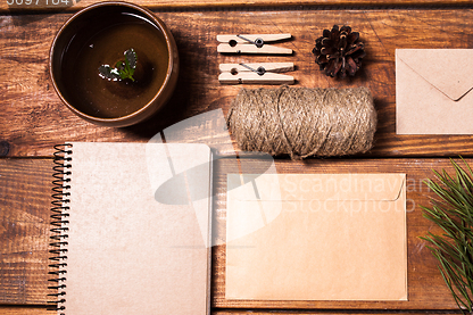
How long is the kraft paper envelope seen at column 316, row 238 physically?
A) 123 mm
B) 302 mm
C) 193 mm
C
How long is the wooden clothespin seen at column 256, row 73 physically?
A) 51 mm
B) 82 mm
B
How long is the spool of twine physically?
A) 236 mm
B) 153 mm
B
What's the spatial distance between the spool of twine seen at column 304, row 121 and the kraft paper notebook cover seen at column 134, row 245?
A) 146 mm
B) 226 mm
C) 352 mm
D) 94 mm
B
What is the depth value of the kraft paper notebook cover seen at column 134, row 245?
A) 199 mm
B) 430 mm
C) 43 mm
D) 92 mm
B
